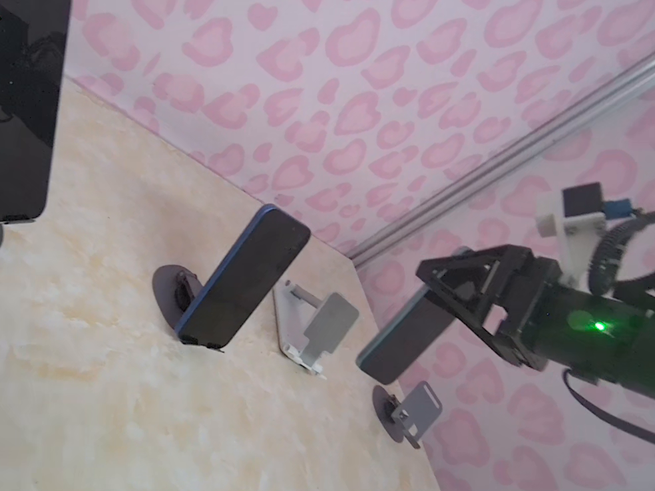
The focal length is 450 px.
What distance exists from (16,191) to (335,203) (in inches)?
26.01

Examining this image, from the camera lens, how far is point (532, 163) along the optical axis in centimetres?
93.3

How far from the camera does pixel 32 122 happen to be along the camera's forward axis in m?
0.255

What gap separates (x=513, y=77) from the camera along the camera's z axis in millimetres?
812

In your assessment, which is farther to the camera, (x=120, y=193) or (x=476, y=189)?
(x=476, y=189)

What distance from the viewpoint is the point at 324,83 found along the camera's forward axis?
679 millimetres

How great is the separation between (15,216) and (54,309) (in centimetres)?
8.1

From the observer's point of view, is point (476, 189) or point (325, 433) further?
point (476, 189)

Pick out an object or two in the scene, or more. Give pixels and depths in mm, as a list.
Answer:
- grey phone stand [414, 410]: 719 mm

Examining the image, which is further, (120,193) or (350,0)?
(350,0)

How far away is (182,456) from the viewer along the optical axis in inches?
13.67

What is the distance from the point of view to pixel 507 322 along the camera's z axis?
16.15 inches

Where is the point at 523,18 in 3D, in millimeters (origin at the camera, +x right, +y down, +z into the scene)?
(244, -279, 736)

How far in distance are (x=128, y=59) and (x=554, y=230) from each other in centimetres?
48.3

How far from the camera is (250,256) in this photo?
0.394m

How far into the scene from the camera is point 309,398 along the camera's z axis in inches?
22.49

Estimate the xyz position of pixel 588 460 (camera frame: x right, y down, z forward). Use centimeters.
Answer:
(36.0, 29.7, 76.0)

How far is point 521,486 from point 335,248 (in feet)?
1.622
